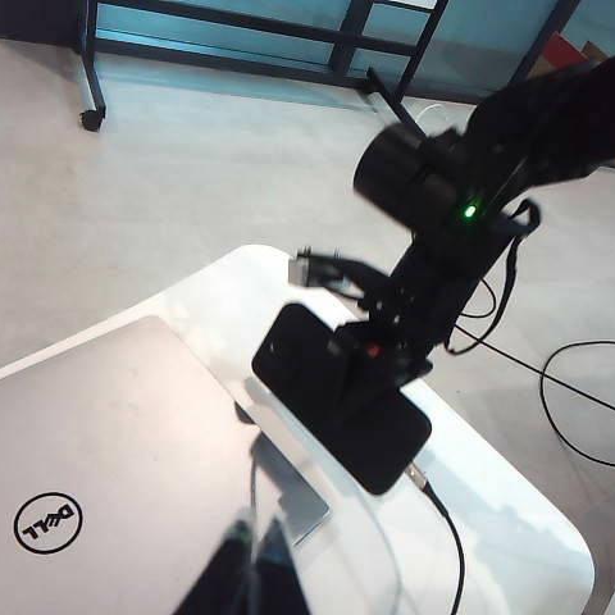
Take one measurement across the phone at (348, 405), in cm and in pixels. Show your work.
Actual span ≈ 15.7 cm
Edge pixels: (271, 328), (407, 464)
Span in the image = √((407 − 271)² + (464 − 328)²) = 192 px
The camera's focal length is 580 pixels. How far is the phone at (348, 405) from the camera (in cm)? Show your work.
Depth = focal length × actual span ÷ span in the image = 580 × 15.7 ÷ 192 = 47.4 cm
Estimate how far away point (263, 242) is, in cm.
174.2
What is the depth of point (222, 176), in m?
1.900
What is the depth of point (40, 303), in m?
1.339
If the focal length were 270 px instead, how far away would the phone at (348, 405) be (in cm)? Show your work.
Depth = focal length × actual span ÷ span in the image = 270 × 15.7 ÷ 192 = 22.1 cm
